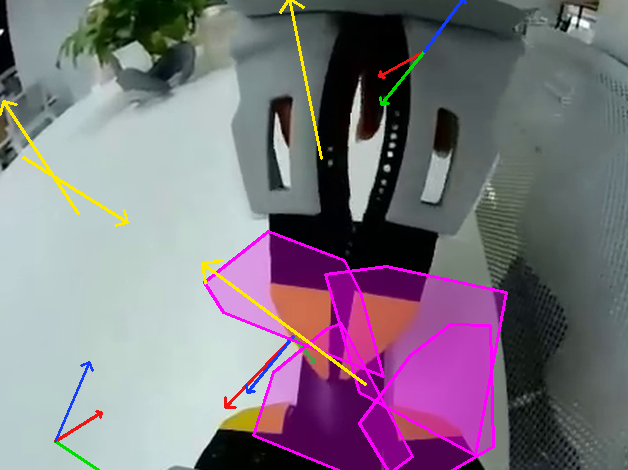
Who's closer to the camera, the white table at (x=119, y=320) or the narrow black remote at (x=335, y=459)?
the narrow black remote
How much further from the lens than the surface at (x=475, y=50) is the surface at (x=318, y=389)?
62 mm
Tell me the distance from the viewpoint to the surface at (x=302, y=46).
73 mm
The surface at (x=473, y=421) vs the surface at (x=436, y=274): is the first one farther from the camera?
no
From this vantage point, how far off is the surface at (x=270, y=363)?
143 mm
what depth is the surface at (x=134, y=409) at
125 mm
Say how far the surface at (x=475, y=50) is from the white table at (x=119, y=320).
232 mm
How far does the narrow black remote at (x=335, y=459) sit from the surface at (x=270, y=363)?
63 mm
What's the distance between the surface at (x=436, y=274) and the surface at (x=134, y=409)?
201 mm
